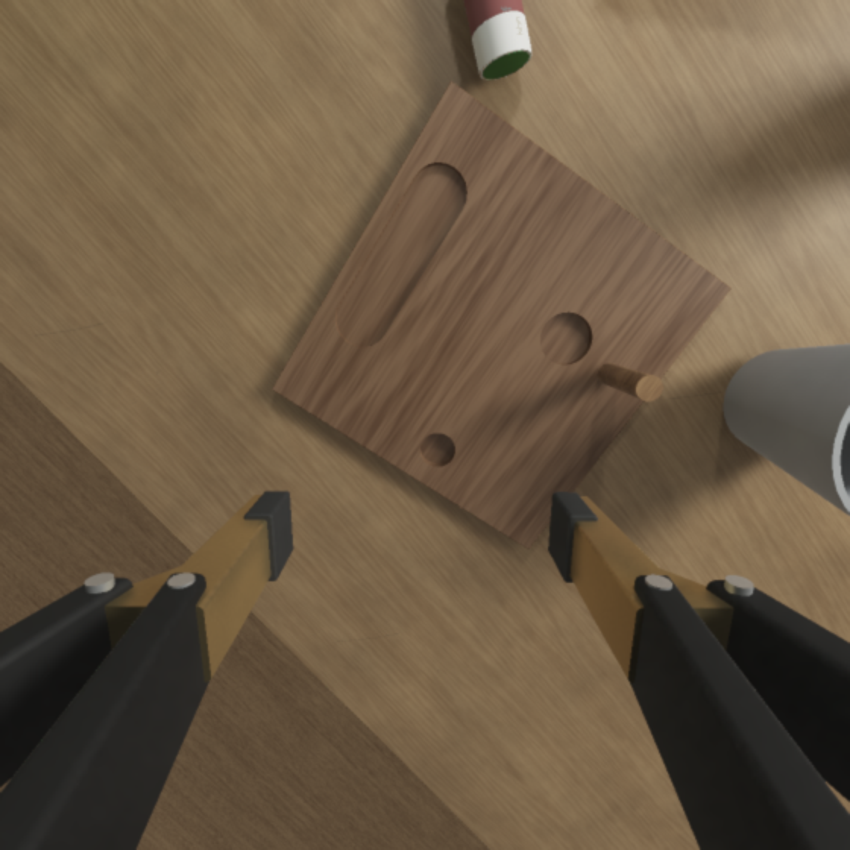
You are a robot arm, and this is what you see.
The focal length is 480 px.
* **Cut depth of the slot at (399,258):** 4 mm
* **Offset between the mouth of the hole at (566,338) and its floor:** 6 mm
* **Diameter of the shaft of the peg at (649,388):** 12 mm
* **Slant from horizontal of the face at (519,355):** 0°
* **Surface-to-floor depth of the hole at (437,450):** 8 mm
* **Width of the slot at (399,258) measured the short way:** 30 mm
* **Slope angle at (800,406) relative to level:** 82°
